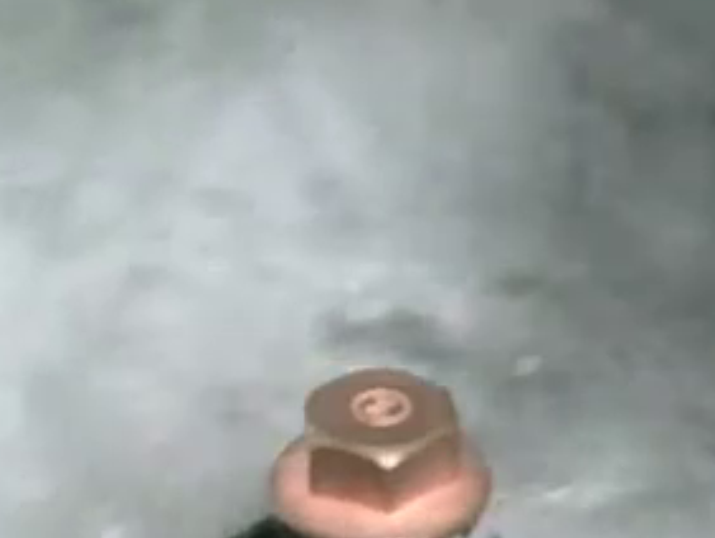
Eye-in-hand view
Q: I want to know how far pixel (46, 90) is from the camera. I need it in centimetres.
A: I'd say 17.3 cm.
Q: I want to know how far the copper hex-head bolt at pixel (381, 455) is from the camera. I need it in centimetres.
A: I'd say 10.9 cm.
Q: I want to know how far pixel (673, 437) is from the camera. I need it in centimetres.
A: I'd say 14.9 cm.
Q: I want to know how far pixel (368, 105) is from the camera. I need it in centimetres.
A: I'd say 15.6 cm.
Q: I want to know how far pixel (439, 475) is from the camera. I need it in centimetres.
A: I'd say 11.3 cm.
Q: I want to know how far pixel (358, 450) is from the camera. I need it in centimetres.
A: I'd say 11.0 cm.
